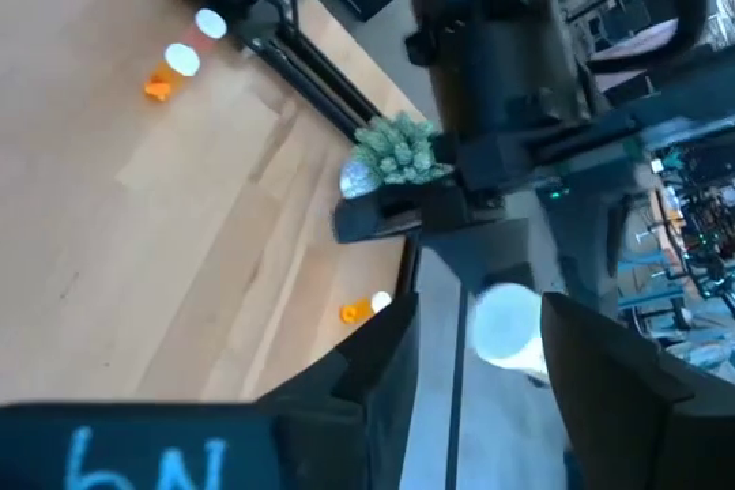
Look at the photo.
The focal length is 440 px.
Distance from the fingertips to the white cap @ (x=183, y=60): 394 millimetres.
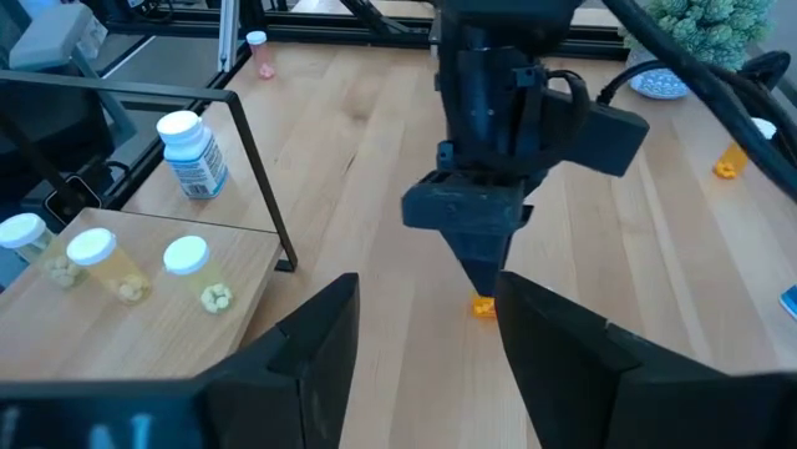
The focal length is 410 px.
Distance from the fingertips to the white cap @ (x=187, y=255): 206 millimetres.
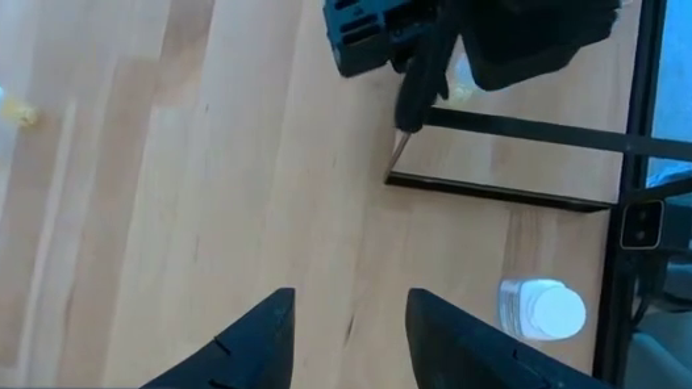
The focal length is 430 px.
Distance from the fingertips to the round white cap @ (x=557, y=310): 287 millimetres.
